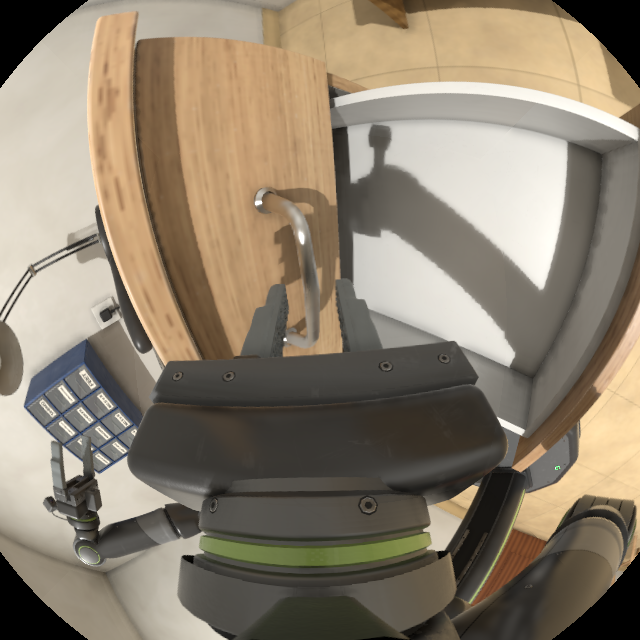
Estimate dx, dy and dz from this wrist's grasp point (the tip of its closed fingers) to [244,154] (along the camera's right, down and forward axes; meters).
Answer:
(-0.046, -0.096, -0.033)

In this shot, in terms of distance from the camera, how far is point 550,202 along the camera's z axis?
152mm

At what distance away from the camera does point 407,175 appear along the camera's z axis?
10.48 inches

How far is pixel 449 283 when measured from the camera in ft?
0.991

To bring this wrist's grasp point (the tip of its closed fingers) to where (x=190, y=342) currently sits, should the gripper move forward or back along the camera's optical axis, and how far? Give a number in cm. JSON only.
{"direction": "back", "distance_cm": 2.9}

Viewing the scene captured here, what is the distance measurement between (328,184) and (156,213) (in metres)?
0.151

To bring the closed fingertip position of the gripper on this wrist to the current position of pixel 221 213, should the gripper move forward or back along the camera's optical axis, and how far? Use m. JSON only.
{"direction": "back", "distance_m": 0.025}

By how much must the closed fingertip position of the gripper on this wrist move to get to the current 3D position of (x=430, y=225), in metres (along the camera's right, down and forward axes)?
(0.156, -0.111, 0.119)

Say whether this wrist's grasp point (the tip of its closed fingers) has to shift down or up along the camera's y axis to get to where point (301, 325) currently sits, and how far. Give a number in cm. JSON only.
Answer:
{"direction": "down", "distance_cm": 2.3}

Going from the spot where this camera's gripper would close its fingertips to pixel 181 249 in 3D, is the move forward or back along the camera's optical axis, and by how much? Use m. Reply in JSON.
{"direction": "back", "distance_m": 0.035}

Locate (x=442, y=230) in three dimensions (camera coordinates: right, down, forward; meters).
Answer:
(0.163, -0.119, 0.273)

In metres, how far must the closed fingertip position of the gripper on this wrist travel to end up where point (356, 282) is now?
0.281

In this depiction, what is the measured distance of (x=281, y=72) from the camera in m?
0.111

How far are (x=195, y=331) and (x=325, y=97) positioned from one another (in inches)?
9.06

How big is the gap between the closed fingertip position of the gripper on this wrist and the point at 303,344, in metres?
0.058

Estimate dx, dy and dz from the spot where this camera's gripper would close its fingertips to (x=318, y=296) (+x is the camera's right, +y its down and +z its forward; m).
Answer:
(0.005, 0.001, 0.008)

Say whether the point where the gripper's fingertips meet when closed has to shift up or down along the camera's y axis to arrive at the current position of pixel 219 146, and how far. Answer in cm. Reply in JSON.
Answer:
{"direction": "up", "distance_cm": 9.4}

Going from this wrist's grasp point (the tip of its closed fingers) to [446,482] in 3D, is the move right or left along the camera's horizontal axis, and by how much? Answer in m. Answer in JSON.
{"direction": "right", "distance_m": 0.036}

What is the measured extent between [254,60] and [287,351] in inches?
10.37

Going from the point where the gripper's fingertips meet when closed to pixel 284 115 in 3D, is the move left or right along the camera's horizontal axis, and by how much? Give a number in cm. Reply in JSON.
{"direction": "left", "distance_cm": 2.1}
